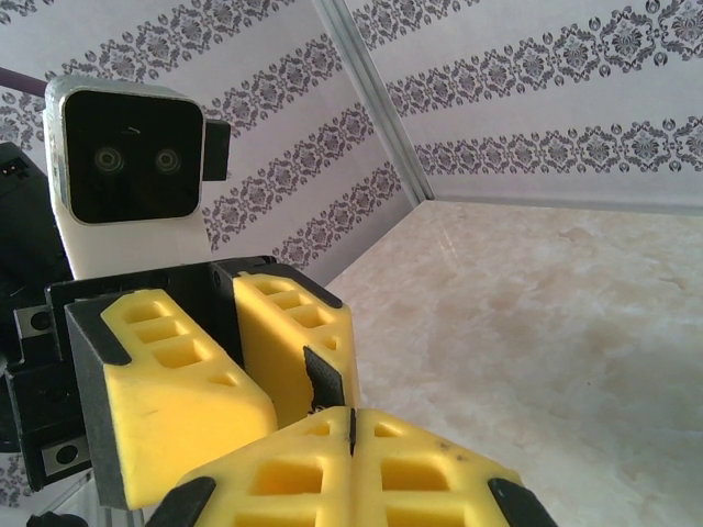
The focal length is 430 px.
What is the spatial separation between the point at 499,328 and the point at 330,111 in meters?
0.522

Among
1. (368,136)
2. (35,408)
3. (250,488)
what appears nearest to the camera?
(250,488)

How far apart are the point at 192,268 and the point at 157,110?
2.20 inches

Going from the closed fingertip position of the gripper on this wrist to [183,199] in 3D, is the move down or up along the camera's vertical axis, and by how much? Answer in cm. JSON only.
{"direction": "up", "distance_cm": 6.1}

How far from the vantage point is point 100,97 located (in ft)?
0.435

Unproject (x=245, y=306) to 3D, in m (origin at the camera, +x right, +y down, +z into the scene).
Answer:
(-0.036, 0.013, 0.147)

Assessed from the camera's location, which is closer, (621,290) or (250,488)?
(250,488)

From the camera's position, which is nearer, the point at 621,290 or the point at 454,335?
the point at 621,290

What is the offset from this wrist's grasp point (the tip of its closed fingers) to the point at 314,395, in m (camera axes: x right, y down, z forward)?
(-0.011, 0.001, 0.029)

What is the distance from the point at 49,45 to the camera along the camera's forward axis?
0.582m

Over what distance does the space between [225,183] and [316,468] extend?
0.721 metres

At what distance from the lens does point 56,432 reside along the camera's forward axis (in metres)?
0.139

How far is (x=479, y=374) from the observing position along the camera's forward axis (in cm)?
47.4

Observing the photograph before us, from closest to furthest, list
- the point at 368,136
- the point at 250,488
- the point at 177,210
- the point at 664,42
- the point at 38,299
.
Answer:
1. the point at 250,488
2. the point at 177,210
3. the point at 38,299
4. the point at 664,42
5. the point at 368,136

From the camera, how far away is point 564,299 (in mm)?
500

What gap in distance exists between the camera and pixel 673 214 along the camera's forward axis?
520 mm

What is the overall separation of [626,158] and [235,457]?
647 millimetres

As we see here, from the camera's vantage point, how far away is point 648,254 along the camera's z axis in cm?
49.1

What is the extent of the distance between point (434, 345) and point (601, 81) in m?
0.385

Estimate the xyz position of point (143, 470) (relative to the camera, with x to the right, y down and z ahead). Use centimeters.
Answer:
(-4.8, 4.7, 9.8)

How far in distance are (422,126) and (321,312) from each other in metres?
0.757

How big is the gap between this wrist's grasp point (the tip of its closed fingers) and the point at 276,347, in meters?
0.049

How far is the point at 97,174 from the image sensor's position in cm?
14.1

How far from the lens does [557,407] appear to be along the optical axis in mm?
398

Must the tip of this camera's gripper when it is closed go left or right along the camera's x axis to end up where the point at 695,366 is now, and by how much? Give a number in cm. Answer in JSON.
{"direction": "right", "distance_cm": 29.4}

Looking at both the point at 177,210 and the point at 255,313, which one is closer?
the point at 255,313

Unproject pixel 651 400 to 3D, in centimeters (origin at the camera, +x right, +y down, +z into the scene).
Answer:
(25.4, 11.2, 36.2)
